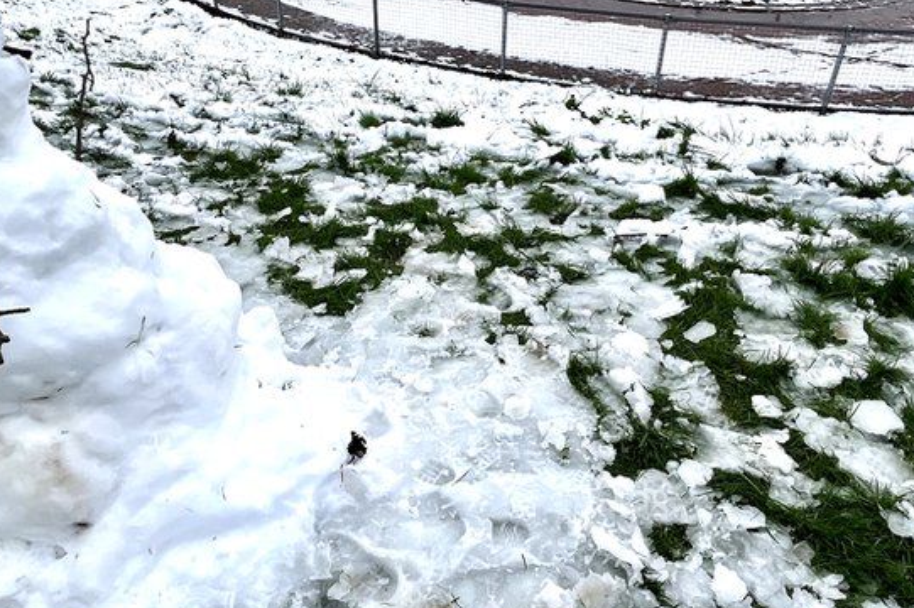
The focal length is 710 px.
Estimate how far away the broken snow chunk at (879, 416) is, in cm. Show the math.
Edge pixels: (848, 417), (904, 424)
Real span ≈ 27.2 cm
Apparent span = √((904 − 848)² + (424 − 417)²) = 56 px
Distance = focal length × real span / apparent span = 710 × 27.2 / 56 = 344.9 cm
